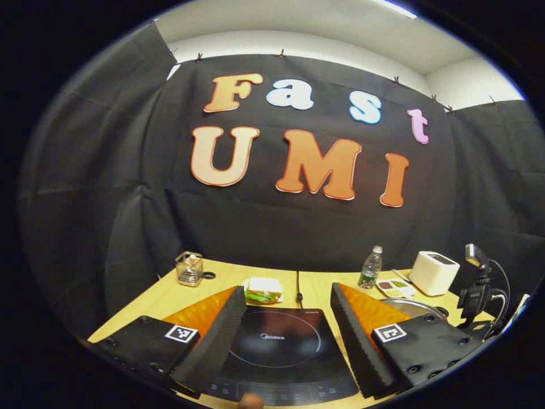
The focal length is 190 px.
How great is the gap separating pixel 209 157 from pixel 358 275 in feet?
2.985

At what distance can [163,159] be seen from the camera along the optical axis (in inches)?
29.98

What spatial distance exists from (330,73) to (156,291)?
132.2 centimetres

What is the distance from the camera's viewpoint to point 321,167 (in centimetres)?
75.3

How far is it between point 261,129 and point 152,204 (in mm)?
660

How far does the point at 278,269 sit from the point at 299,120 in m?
0.800

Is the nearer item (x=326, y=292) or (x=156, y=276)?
(x=326, y=292)

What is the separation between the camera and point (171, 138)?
0.759 meters

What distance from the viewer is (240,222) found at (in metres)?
0.808

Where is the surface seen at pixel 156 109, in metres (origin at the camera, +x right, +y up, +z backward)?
(-0.635, 0.575, -0.695)

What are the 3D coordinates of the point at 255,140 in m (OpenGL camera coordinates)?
(-0.077, 0.319, -0.755)

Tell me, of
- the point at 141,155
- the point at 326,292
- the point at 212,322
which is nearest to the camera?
the point at 212,322

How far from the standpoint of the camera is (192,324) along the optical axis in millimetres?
74

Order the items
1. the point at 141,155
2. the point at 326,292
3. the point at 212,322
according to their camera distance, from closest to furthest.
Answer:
the point at 212,322 < the point at 326,292 < the point at 141,155

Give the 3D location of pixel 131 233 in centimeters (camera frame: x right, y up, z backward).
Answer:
(-64.9, -14.7, -63.5)

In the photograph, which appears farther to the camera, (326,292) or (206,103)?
(206,103)

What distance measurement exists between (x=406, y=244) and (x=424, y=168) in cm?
45.9

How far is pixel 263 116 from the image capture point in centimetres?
74.7

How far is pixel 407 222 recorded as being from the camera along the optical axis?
2.275 ft

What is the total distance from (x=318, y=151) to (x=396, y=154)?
0.405 meters

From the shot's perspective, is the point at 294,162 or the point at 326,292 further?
the point at 294,162

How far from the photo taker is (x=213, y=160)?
0.775m

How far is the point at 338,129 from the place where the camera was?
0.732 metres
